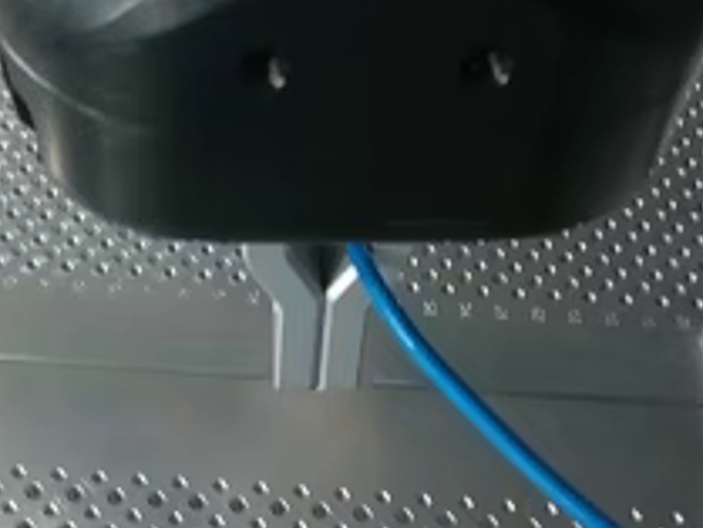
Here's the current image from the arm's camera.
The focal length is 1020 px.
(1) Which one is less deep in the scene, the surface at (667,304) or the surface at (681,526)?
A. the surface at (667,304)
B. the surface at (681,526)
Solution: B
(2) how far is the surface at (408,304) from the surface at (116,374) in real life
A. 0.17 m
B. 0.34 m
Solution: A
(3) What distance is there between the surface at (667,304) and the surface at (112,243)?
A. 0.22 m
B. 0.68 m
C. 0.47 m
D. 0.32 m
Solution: D
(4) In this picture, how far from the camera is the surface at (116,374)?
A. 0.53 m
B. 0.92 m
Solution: A
